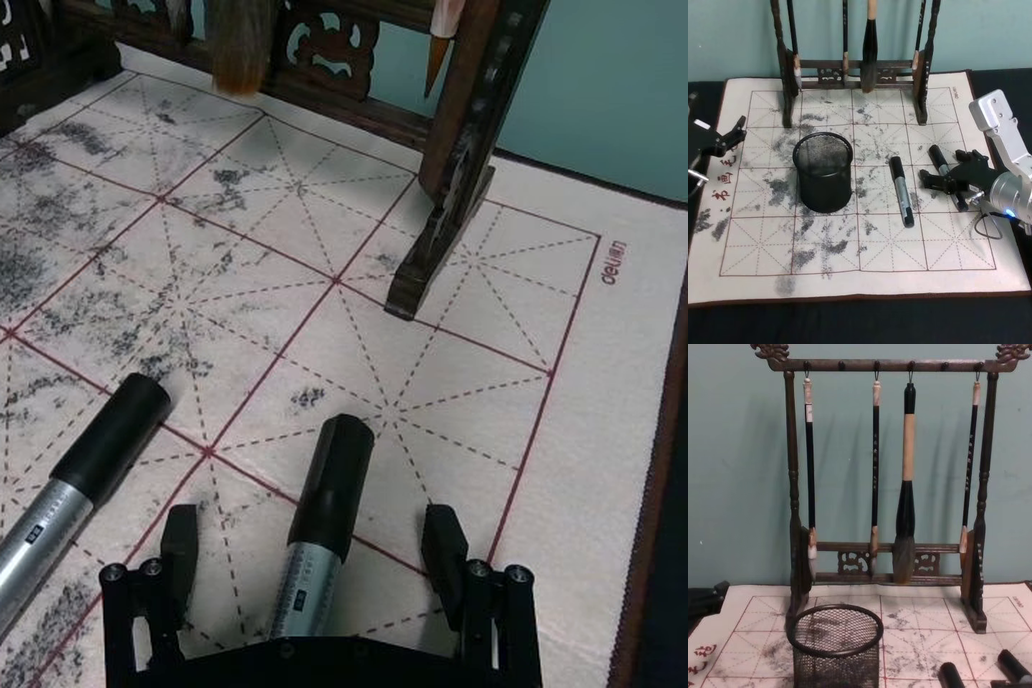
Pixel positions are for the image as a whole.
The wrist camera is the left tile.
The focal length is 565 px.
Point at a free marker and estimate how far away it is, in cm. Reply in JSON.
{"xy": [67, 523], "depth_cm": 17.4}
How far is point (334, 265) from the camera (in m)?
0.263
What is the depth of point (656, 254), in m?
0.273
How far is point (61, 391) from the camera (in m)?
0.217
